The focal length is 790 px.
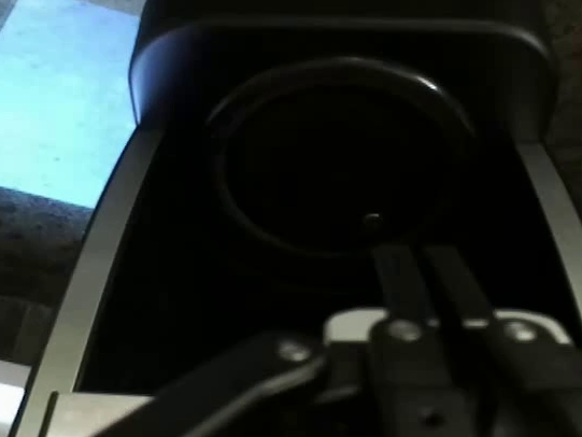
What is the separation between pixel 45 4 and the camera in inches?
15.12

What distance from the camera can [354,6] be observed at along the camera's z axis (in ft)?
1.127

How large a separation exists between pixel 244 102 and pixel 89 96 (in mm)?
103

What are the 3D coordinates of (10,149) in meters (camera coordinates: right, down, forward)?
(-0.162, -0.040, 0.449)

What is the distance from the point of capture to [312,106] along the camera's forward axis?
36.9 cm

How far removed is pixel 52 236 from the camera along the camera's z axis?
0.497 metres

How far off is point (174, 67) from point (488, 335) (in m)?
0.255

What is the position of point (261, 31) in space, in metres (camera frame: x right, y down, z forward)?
(-0.013, -0.081, 0.342)

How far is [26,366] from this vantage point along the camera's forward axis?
1.607 ft

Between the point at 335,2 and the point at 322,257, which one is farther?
the point at 322,257

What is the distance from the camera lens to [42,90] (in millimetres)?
420

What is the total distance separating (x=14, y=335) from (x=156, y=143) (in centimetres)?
23.3

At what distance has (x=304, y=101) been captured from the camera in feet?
1.206

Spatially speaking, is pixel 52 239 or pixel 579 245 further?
pixel 52 239

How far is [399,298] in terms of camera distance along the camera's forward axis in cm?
14.4

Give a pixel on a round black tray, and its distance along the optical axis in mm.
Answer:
(338, 163), 393 mm

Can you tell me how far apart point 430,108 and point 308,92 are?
5.7 centimetres

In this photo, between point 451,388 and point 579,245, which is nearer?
point 451,388
